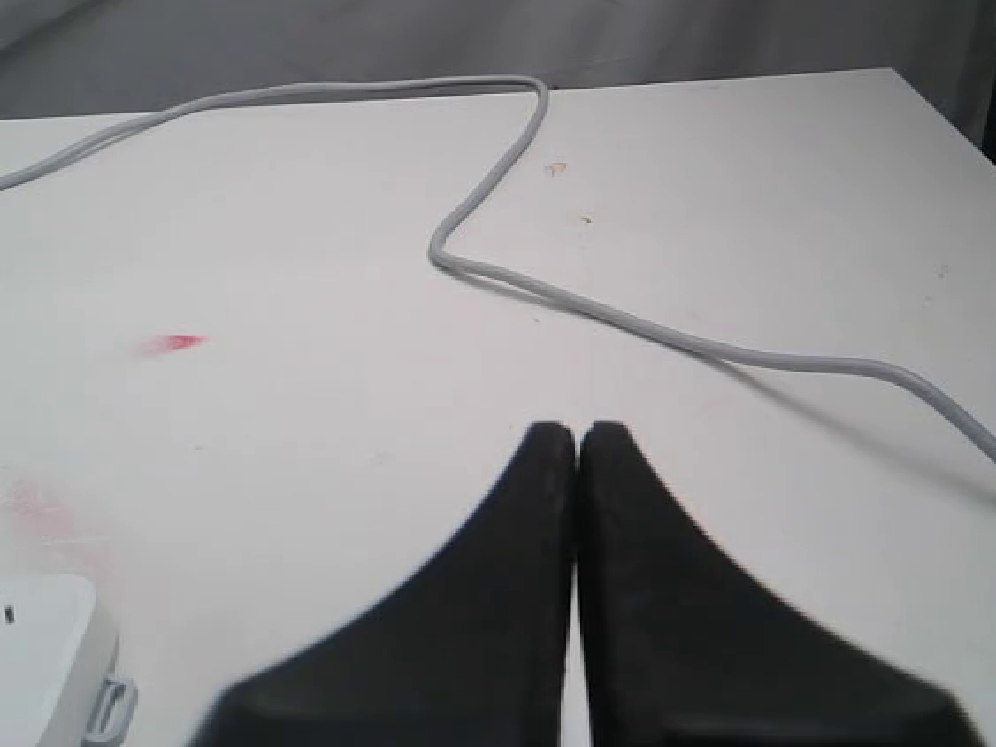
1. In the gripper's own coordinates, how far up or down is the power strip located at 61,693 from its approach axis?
124 millimetres down
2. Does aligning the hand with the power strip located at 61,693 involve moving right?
No
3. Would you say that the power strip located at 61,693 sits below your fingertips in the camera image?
Yes
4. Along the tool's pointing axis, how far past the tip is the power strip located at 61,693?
Approx. 96 millimetres
